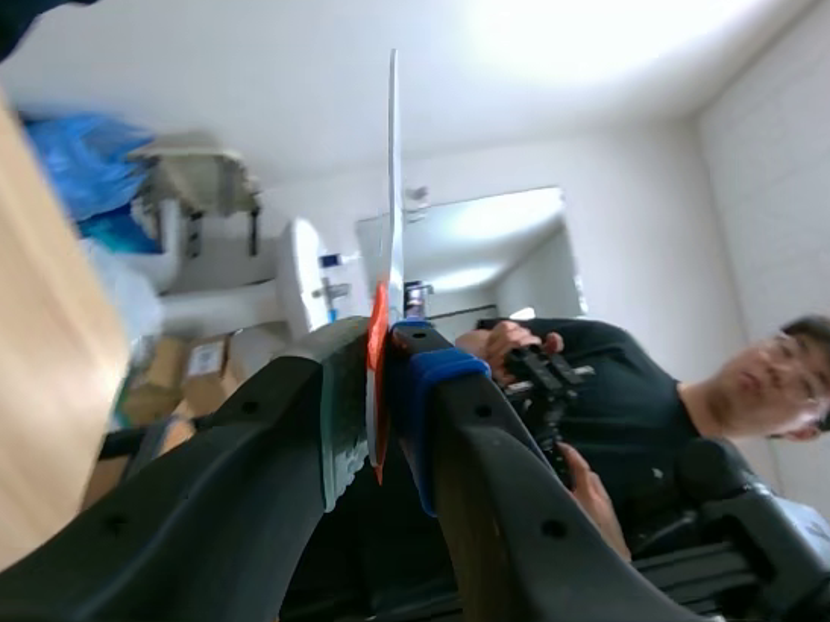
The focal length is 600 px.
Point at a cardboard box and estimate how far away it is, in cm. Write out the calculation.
Location: (213, 375)
Edge pixels: (182, 383), (235, 366)
Size in pixels = √((235 − 182)² + (383 − 366)²) = 56 px
Real size ≈ 18.8 cm
Depth = focal length × real size ÷ size in pixels = 600 × 18.8 ÷ 56 = 201.4 cm
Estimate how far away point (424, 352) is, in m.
0.108
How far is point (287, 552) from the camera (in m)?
0.090
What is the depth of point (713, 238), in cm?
232.3
